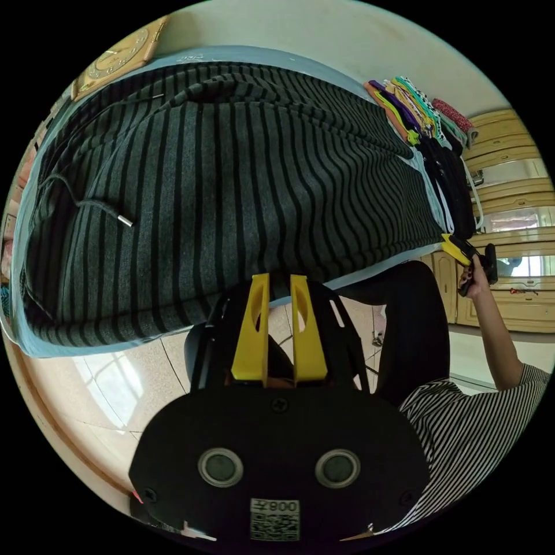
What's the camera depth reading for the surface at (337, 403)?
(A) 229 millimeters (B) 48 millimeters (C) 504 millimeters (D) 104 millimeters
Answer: (B) 48 millimeters
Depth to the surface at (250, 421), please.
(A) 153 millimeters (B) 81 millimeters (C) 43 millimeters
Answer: (C) 43 millimeters
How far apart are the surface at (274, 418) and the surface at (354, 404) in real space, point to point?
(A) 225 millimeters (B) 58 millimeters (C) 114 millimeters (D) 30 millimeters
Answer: (D) 30 millimeters
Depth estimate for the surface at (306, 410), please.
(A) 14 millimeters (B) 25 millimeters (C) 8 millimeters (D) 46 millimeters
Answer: (D) 46 millimeters
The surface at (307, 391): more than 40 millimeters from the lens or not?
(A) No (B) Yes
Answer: (B) Yes
